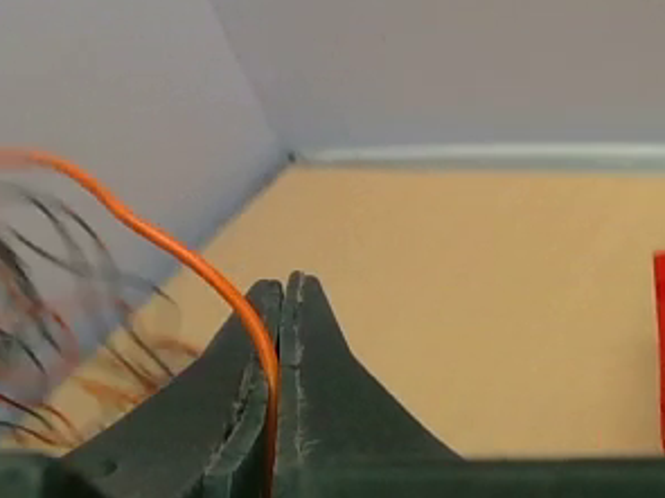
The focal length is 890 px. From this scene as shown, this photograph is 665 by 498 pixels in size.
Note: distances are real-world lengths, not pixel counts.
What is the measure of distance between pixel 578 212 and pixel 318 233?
24.3cm

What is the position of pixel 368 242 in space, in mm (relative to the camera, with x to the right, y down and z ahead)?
(31, -7, 786)

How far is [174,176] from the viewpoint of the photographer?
37.21 inches

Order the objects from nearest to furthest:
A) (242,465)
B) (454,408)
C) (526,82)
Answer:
(242,465)
(454,408)
(526,82)

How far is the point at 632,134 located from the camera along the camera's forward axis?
0.780m

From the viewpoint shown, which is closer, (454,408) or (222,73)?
(454,408)

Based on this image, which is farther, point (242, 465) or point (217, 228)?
point (217, 228)

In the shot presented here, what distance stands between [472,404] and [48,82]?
505mm

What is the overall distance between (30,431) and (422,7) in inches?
20.29

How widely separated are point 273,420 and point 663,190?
648mm

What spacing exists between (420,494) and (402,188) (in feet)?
2.652

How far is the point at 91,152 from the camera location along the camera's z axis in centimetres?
87.0

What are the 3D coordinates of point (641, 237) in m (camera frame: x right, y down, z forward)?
(0.223, -0.009, 0.647)

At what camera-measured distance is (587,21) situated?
2.402ft

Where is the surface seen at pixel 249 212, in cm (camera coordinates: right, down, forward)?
(-8.6, -3.8, 92.1)

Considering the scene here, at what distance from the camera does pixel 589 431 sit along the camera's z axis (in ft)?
1.729

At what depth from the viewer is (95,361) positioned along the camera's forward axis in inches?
31.54

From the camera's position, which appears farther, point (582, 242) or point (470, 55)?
point (470, 55)

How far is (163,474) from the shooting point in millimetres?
72

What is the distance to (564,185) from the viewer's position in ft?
2.420

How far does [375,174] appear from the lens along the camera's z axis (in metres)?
0.880

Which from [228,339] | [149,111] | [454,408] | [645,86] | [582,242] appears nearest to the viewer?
[228,339]

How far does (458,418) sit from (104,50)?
0.518 meters
